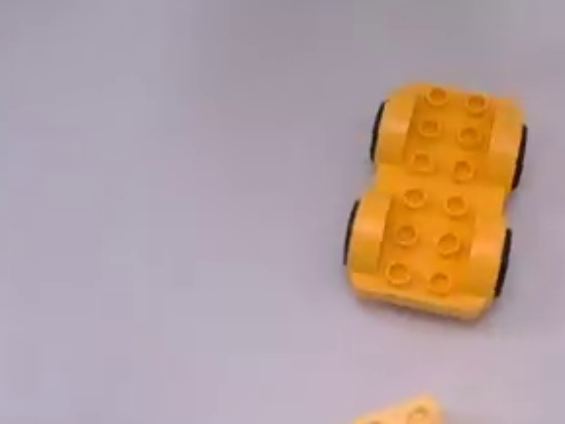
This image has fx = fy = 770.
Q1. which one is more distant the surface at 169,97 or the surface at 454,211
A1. the surface at 169,97

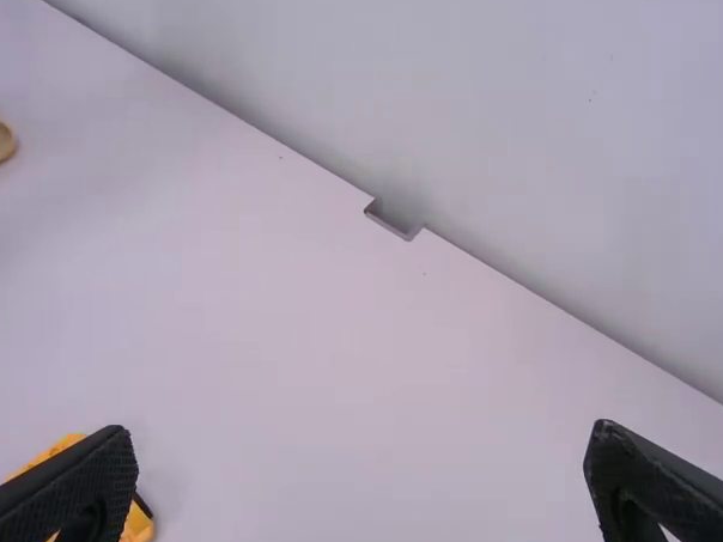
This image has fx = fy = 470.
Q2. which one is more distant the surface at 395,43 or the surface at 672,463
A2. the surface at 395,43

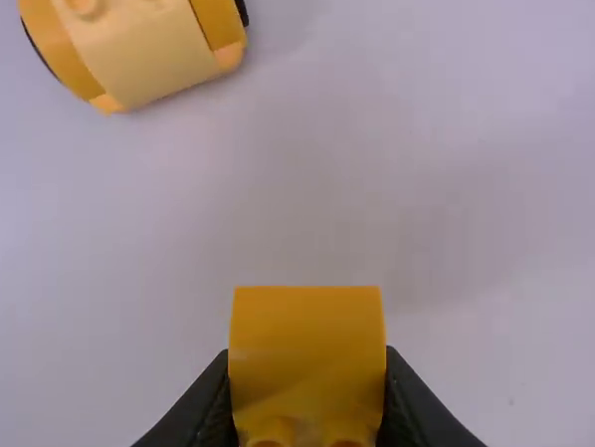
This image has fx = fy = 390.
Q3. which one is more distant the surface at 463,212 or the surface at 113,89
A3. the surface at 463,212

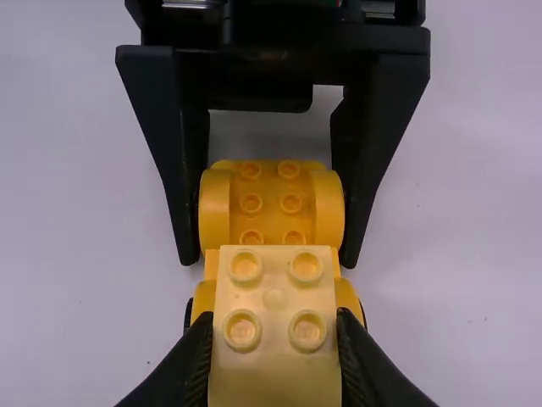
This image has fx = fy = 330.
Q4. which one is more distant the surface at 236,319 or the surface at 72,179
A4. the surface at 72,179

